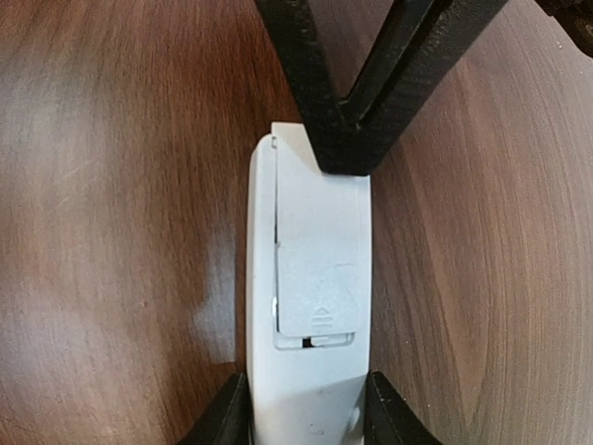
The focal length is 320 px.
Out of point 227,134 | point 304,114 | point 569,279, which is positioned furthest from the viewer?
point 569,279

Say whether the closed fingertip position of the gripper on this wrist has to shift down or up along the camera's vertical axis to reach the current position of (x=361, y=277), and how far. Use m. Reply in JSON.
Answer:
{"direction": "up", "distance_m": 0.038}

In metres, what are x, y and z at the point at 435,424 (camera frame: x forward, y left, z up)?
(0.116, -0.063, -0.095)

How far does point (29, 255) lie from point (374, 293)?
12.6 cm

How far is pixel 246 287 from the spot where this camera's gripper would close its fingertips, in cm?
3.9

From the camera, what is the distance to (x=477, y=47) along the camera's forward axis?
0.16 metres

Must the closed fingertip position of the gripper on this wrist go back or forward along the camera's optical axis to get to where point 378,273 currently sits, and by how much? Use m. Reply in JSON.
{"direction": "forward", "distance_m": 0.023}

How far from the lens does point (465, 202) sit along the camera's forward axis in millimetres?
134

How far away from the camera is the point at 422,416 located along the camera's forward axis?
0.11 metres

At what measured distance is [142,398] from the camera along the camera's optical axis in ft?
0.28

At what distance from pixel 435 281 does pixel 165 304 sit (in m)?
0.10

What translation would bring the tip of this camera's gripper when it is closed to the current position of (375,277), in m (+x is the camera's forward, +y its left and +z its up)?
(0.023, -0.026, 0.033)

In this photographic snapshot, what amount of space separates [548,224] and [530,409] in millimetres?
122

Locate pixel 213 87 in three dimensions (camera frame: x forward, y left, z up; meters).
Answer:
(0.105, 0.032, 0.048)

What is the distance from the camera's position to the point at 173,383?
0.09 meters

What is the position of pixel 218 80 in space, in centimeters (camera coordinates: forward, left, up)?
(10.6, 3.1, 5.2)

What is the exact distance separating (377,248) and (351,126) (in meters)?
0.06

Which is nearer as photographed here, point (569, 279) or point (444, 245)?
point (444, 245)

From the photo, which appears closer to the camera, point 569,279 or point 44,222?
point 44,222

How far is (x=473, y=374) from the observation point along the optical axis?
0.413 ft

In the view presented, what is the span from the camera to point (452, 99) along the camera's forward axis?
0.465ft

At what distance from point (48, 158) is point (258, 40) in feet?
0.30

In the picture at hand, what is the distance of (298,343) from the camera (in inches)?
3.21

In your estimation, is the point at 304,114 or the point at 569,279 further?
the point at 569,279

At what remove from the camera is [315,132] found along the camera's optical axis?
0.251 ft

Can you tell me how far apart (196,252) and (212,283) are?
0.01 meters

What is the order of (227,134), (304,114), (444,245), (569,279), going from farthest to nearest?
1. (569,279)
2. (444,245)
3. (227,134)
4. (304,114)
